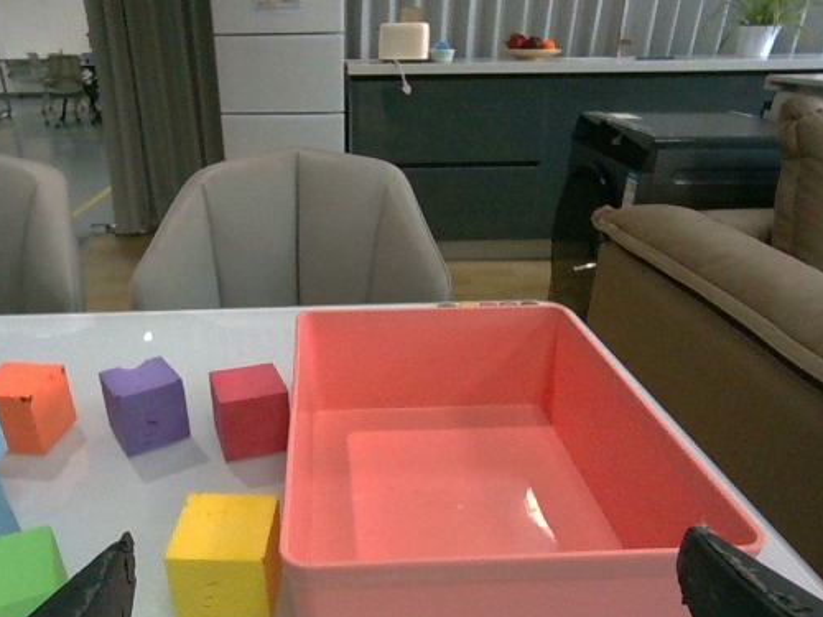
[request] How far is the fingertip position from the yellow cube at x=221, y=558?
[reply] About 0.296 metres.
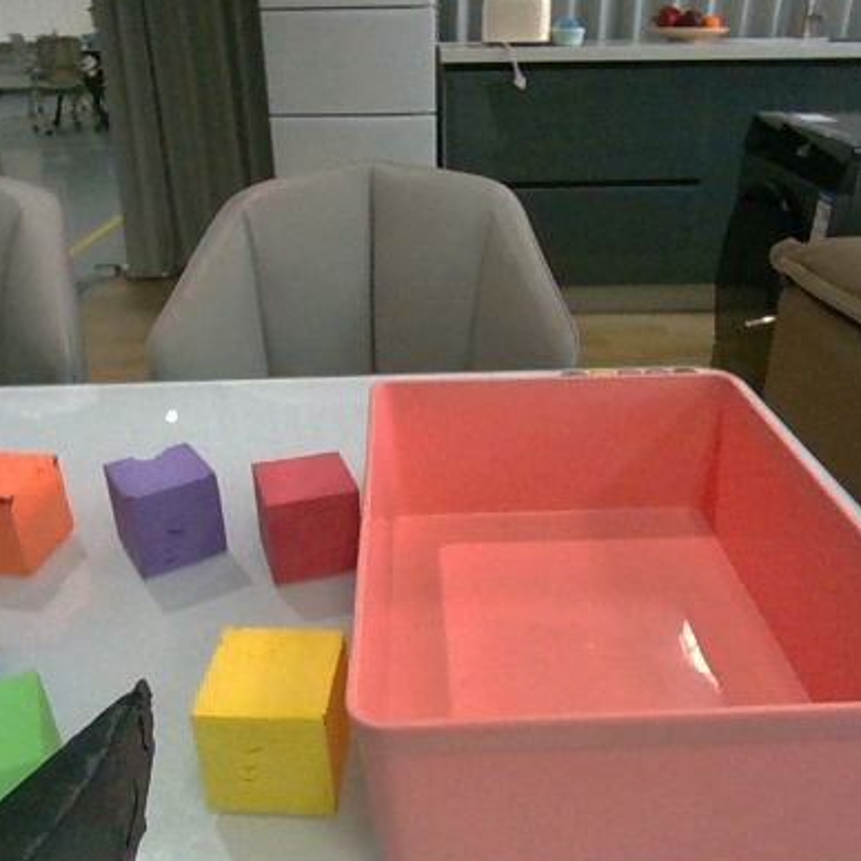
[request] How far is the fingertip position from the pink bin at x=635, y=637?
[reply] About 0.440 metres.
